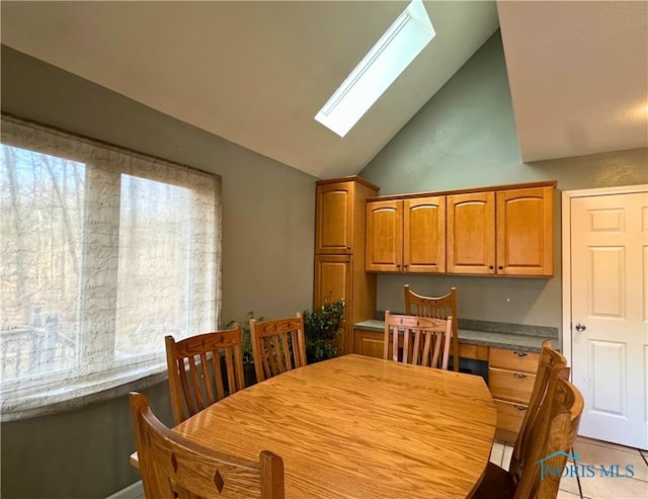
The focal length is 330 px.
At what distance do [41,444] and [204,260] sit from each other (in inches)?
48.4

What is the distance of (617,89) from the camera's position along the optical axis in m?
1.94

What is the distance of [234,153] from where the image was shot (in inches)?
104

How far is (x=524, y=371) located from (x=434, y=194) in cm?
168

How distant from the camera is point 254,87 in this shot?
2330 millimetres

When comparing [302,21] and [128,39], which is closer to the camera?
[128,39]

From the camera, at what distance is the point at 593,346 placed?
282 centimetres

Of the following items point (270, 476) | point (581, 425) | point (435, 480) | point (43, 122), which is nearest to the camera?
point (270, 476)

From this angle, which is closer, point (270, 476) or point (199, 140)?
point (270, 476)

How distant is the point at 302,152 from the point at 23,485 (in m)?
2.82

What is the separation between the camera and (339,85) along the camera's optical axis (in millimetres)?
2652

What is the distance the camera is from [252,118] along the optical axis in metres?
2.54

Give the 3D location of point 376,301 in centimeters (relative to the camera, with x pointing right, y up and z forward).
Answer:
(59, -58, 375)

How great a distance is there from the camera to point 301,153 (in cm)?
314

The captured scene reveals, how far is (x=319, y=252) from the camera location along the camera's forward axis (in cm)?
352

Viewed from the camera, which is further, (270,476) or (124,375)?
(124,375)

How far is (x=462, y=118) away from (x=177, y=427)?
3569 mm

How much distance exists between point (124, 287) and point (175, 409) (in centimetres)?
86

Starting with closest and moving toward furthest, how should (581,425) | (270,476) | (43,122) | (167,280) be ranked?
1. (270,476)
2. (43,122)
3. (167,280)
4. (581,425)

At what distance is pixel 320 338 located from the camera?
323 centimetres

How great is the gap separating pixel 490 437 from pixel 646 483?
2.10m

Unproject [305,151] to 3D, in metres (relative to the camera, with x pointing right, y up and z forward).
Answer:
(-0.18, 0.93, 3.14)

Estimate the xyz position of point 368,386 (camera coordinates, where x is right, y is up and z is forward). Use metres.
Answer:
(0.21, -0.66, 1.60)
